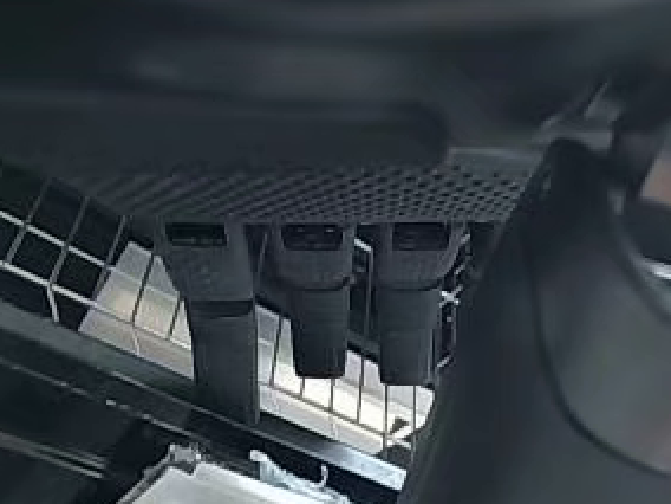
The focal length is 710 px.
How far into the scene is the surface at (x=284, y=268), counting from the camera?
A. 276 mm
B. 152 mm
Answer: B.
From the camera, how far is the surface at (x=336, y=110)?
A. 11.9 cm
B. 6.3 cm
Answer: B.
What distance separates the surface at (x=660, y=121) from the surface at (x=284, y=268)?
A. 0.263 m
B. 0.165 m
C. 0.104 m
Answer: C.
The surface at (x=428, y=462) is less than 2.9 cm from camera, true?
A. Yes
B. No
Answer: B.
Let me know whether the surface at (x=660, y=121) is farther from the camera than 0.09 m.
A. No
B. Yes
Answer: A.
